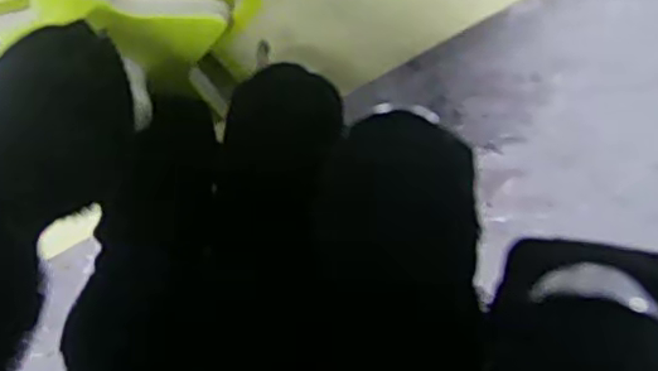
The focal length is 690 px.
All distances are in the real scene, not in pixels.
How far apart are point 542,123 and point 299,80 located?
0.155ft

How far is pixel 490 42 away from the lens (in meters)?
0.111

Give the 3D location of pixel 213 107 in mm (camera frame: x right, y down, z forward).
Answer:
(-20, -14, 118)

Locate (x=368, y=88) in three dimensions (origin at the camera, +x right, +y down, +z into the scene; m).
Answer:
(0.006, -0.017, 0.123)

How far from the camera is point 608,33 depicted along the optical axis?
109 mm

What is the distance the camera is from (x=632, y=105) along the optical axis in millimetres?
125

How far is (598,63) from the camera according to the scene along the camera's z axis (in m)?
0.115

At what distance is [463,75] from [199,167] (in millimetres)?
46

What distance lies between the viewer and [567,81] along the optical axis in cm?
11.9

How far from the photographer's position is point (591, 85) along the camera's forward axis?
0.120 m

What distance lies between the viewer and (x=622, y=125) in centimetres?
13.0

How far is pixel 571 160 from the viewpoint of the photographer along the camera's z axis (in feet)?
0.467

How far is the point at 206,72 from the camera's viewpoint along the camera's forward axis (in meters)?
0.111

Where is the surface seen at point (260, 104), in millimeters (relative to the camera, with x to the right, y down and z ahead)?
(-11, -13, 108)
